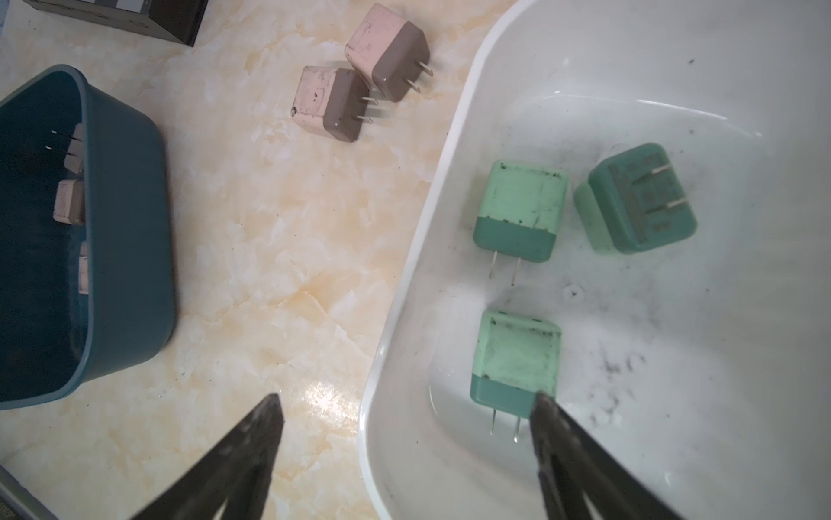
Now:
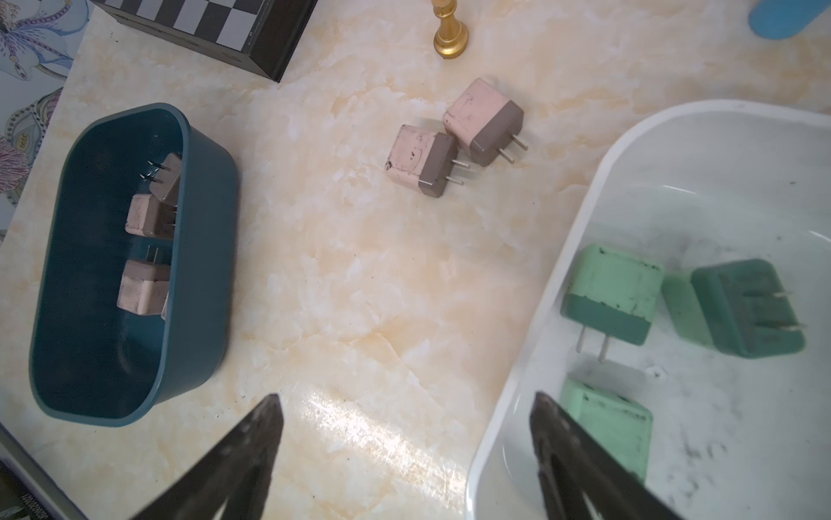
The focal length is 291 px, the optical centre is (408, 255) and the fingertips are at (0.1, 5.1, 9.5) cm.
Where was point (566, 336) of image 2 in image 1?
[484, 266]
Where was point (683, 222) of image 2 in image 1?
[595, 129]
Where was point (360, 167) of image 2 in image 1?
[277, 122]
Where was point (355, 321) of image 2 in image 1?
[283, 282]
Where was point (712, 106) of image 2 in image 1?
out of view
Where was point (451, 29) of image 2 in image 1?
out of view
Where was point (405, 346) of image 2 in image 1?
[331, 300]
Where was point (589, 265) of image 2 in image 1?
[492, 184]
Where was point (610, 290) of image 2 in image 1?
[512, 206]
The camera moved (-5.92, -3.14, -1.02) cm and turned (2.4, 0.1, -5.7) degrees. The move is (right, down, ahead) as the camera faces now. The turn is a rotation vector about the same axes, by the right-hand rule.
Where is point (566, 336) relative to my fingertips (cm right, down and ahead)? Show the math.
In image 1: (484, 266)
Lens distortion: small
Corrected for the turn = (484, 266) rotated by (-2.4, -0.1, 5.7) degrees = (482, 286)
Shift in x = 482 − 566 = -84 px
Pixels from centre = 482 − 408 = 74 px
Depth = (focal length × move right − pixels from centre × move ahead) / shift = (291 × (-5.92) − 74 × (-1.02)) / (-84) = (-1722.72 − (-75.48)) / (-84) = -1647.24 / (-84) = 19.6 cm
Right of the camera ≈ 10.7 cm
Down from the camera ≈ 5.1 cm
Offset = (right, down, depth) − fingertips = (10.7, 5.1, 19.6) − (0.1, 5.1, 9.5) = (10.6, 0.0, 10.1) cm
If I closed now, would that point be between the fingertips? no
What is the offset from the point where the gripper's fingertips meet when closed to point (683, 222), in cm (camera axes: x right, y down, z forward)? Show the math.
In image 1: (595, 129)
Lens distortion: small
Corrected for the turn = (595, 129) rotated by (-2.4, -0.1, 5.7) degrees = (602, 162)
Shift in x = 602 − 683 = -81 px
Pixels from centre = 602 − 408 = 194 px
Depth = (focal length × move right − pixels from centre × move ahead) / shift = (291 × (-5.92) − 194 × (-1.02)) / (-81) = (-1722.72 − (-197.88)) / (-81) = -1524.84 / (-81) = 18.8 cm
Right of the camera = (x − centre x) × depth / focal length = (683 − 408) × 18.8 / 291 = 17.8 cm
Down from the camera = (y − centre y) × depth / focal length = (222 − 255) × 18.8 / 291 = -2.1 cm
Offset = (right, down, depth) − fingertips = (17.8, -2.1, 18.8) − (0.1, 5.1, 9.5) = (17.7, -7.2, 9.3) cm
If I closed now, would that point be between the fingertips? no
